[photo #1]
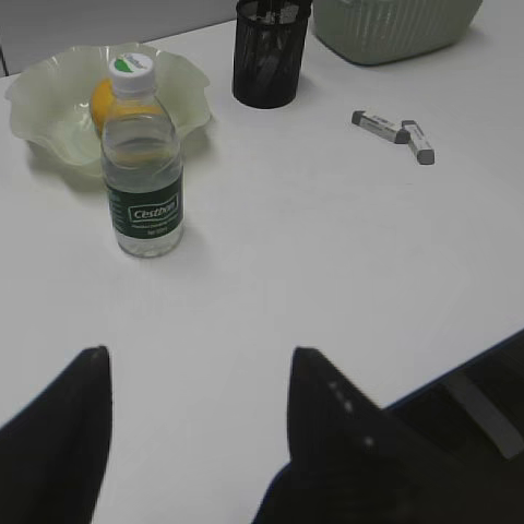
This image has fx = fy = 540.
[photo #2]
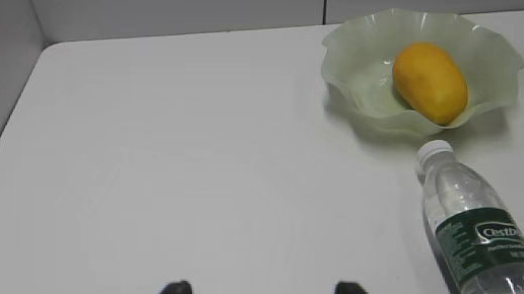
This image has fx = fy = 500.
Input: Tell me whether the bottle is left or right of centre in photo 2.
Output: right
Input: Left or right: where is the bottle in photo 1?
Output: left
